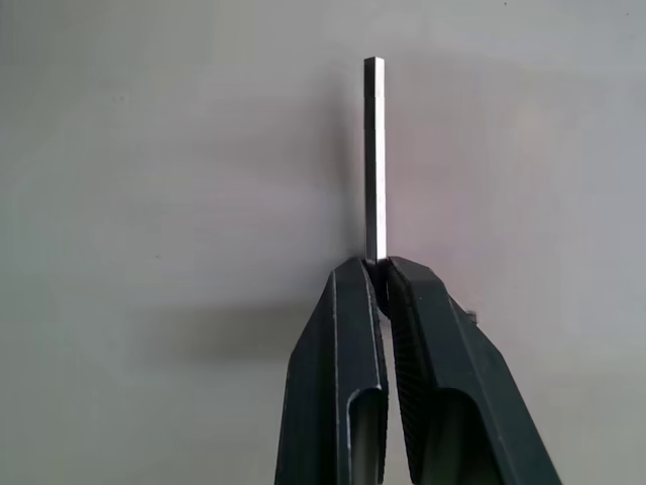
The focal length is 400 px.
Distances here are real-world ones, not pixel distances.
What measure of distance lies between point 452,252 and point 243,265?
5.0 cm

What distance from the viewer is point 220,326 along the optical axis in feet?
0.299

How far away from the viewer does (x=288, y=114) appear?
9.7cm

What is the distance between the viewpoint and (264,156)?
0.097 m

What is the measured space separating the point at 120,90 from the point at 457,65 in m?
0.083

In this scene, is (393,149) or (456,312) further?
(393,149)

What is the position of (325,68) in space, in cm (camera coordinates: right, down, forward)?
(0.1, -4.2, 9.8)

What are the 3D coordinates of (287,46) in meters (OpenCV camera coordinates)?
(-0.008, -0.047, 0.097)

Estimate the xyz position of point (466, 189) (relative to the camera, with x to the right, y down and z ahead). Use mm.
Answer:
(36, -12, 97)

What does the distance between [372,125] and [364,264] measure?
0.034 metres

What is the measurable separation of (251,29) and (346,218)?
5.1 cm

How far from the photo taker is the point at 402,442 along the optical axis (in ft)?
0.307

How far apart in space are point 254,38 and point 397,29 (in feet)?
0.117

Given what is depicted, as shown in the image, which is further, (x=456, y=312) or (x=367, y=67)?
(x=367, y=67)

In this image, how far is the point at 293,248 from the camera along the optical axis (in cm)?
9.7

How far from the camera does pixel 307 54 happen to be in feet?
0.320

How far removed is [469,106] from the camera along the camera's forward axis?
0.100 meters

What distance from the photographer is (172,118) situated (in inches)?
3.68

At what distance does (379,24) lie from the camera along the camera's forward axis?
0.099m

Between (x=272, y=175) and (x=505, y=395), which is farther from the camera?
(x=272, y=175)

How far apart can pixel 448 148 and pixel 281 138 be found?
4.1cm
